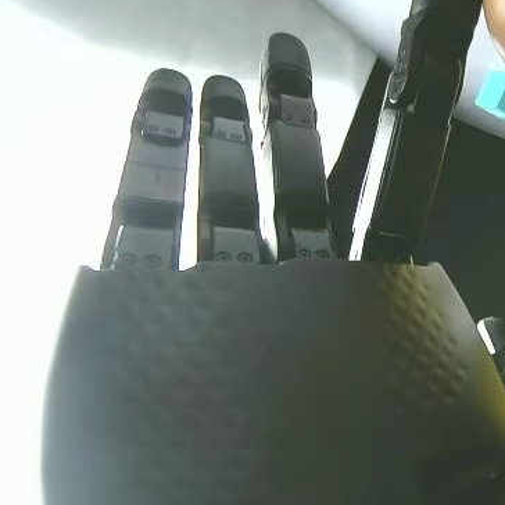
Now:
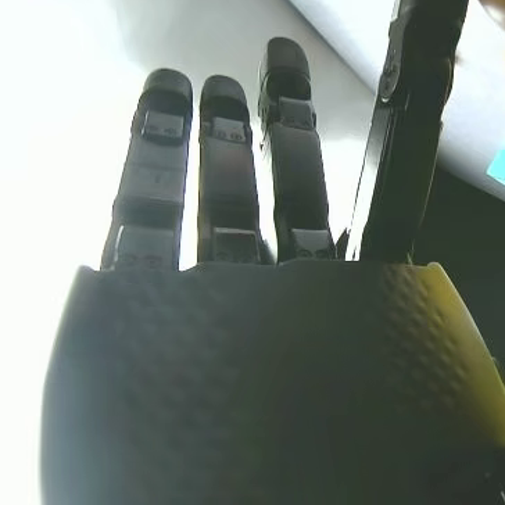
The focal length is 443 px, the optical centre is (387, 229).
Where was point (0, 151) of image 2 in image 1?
out of view
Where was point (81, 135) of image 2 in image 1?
out of view
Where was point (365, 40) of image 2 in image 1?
out of view
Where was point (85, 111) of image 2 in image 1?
out of view
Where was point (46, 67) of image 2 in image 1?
out of view
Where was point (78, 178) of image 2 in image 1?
out of view
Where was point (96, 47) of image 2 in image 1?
out of view
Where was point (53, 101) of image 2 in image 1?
out of view
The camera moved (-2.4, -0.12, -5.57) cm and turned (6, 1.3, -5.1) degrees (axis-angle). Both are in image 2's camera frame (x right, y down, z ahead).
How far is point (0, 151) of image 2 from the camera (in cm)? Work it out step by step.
Same point in image 1: out of view, so can't triangulate
Estimated depth: about 28.0 cm
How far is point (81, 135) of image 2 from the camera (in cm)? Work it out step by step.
Same point in image 1: out of view, so can't triangulate
Estimated depth: about 30.7 cm
